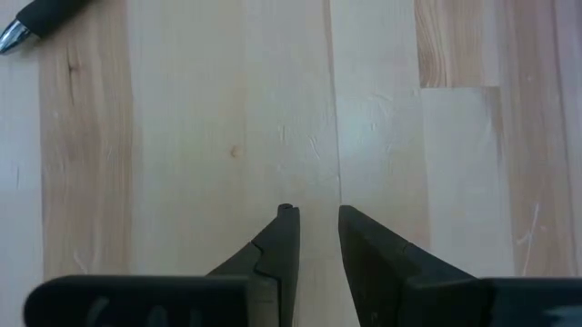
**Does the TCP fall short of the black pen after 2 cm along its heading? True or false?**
True.

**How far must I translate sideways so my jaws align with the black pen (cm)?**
left: 12.0

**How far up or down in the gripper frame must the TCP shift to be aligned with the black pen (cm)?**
up: 6.7

